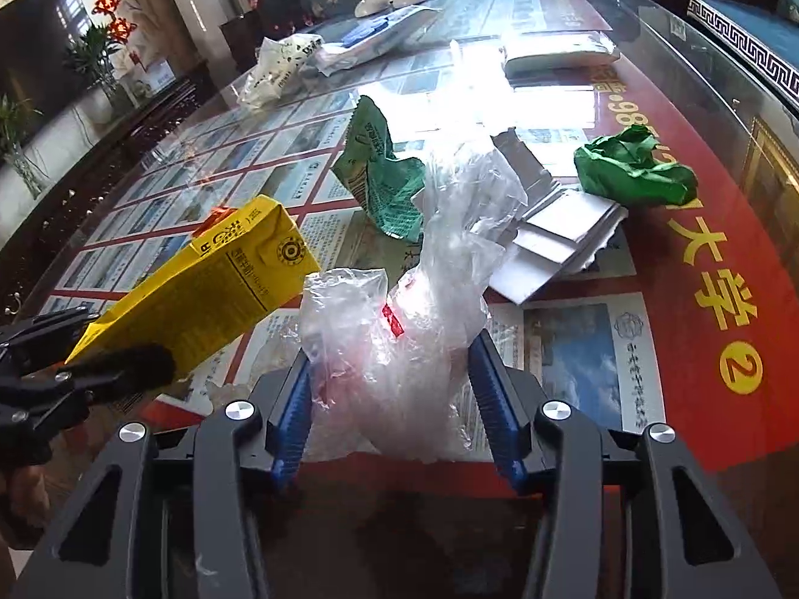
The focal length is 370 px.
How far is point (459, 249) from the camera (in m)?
0.105
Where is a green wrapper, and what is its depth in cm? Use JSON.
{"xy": [378, 170], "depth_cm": 22.0}
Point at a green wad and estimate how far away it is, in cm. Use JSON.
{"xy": [633, 170], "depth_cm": 15.0}
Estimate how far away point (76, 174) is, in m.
1.107
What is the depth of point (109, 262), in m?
0.334
